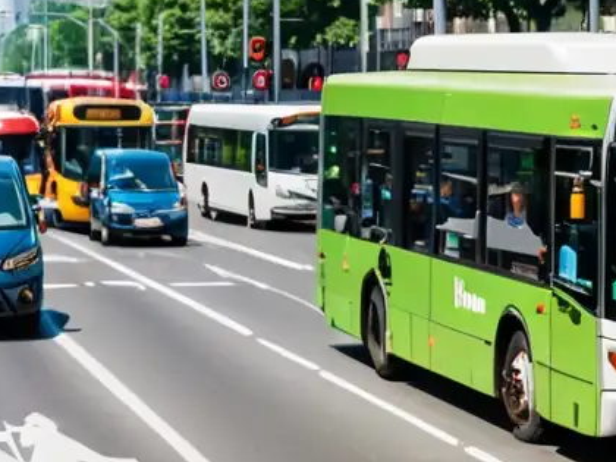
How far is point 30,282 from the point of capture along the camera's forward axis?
23286 mm

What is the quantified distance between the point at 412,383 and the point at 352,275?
153 centimetres

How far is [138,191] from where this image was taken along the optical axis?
41.5m

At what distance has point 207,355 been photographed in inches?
848

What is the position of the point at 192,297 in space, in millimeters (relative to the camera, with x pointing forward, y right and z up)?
(29254, -1487, -852)

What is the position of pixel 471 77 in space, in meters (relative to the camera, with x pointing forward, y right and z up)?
(17.41, 1.26, 1.19)

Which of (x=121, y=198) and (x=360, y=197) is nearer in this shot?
(x=360, y=197)

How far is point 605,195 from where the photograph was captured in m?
13.7

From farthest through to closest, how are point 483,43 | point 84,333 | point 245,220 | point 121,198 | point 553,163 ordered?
point 245,220, point 121,198, point 84,333, point 483,43, point 553,163

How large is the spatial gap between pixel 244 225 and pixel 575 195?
3687 cm

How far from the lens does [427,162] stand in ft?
58.0

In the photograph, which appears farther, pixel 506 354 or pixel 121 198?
pixel 121 198

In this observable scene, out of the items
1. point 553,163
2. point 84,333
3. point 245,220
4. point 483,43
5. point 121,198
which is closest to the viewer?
point 553,163

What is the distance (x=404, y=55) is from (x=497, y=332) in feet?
195

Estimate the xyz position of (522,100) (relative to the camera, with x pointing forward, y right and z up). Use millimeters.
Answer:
(15397, 1465, 890)

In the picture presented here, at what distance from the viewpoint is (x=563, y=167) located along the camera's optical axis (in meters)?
14.5

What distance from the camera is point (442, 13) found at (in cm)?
4852

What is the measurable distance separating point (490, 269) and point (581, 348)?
2032 mm

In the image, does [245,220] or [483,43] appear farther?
[245,220]

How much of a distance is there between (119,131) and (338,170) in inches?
1111

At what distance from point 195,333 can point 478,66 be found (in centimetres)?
691

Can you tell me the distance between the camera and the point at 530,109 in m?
15.2

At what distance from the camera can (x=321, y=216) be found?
21.2 meters
